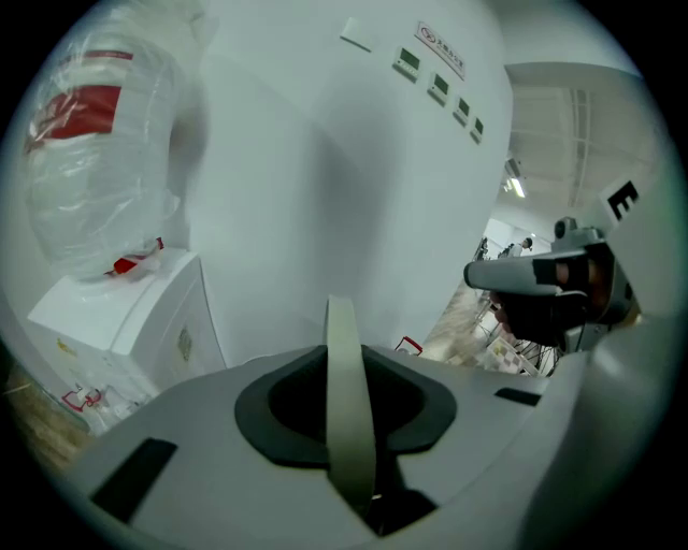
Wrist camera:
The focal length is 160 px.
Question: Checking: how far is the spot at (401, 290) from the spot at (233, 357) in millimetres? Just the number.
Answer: 659

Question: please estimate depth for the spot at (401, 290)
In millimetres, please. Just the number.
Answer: 607

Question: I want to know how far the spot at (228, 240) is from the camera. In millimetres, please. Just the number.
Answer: 302

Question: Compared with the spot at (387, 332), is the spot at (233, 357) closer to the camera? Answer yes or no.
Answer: Yes

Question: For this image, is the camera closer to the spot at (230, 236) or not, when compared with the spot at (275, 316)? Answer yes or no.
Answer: Yes

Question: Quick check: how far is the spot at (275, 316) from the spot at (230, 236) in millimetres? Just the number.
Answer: 252

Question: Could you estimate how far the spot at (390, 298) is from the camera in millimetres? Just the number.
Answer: 603

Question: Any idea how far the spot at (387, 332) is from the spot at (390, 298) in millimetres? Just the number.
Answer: 227

